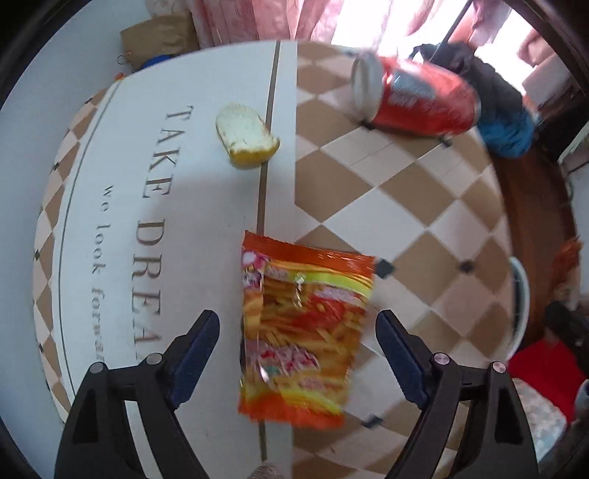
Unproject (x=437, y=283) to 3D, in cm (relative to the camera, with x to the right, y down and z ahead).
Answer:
(10.8, 2.7, 14.9)

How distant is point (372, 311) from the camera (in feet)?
0.475

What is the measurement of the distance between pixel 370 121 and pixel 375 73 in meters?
0.047

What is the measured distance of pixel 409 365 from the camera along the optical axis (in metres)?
0.070

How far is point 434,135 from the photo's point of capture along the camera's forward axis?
0.563 feet

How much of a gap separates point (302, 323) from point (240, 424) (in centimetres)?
9.7

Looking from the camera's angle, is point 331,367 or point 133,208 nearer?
point 331,367

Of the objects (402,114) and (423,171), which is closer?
(402,114)

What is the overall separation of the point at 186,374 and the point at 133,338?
0.114 meters

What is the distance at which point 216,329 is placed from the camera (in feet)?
0.337

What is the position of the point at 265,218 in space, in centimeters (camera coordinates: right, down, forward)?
(-2.1, -2.1, 15.3)

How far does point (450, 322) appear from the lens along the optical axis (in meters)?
0.144

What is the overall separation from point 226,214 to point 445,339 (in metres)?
0.195

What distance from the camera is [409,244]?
153 millimetres

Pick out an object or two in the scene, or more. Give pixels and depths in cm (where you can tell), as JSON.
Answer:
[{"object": "orange snack packet", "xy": [301, 328]}, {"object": "red can", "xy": [423, 99], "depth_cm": 12.4}, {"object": "tablecloth", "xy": [120, 192], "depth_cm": 15.4}]

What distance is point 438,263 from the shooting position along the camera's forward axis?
0.151 metres

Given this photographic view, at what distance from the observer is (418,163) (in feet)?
0.541
